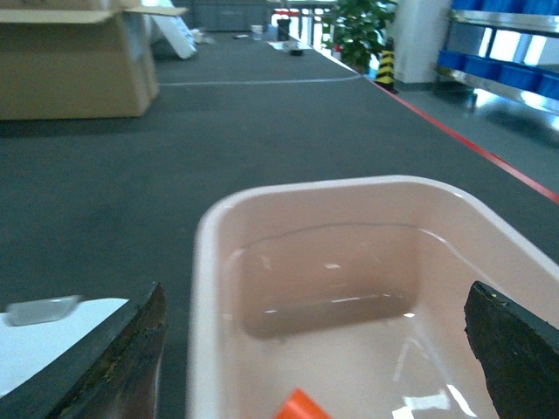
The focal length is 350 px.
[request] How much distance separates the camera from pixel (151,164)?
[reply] About 28.0 inches.
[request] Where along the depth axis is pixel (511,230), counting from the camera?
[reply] About 10.2 inches.
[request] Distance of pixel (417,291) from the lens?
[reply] About 14.5 inches.
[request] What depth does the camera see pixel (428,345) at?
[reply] About 13.7 inches.
